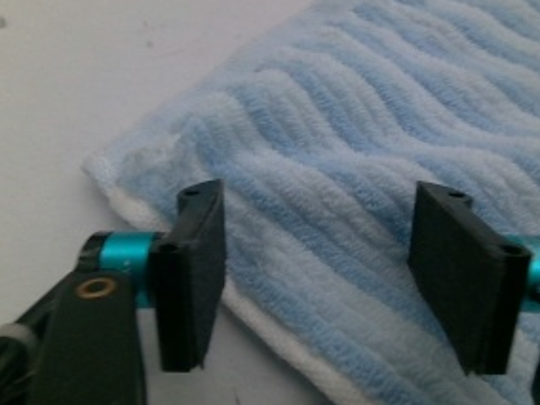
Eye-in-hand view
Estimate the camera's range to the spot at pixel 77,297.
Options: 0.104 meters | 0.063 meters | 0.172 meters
0.063 meters
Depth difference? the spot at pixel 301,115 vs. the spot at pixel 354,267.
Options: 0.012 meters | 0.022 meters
0.022 meters
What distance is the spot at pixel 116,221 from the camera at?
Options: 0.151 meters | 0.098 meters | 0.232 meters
0.098 meters
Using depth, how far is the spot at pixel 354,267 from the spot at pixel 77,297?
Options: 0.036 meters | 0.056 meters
0.056 meters
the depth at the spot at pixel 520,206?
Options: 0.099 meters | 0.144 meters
0.099 meters
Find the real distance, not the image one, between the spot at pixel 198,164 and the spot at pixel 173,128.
0.014 meters
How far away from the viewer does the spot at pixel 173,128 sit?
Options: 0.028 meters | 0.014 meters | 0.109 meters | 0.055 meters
0.109 meters
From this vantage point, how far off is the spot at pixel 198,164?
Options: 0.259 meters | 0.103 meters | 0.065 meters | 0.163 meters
0.103 meters
